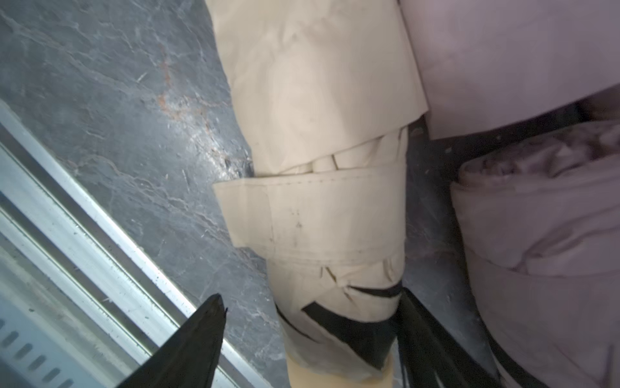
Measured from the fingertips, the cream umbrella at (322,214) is 48 mm away.
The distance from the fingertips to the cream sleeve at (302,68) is 90 mm.
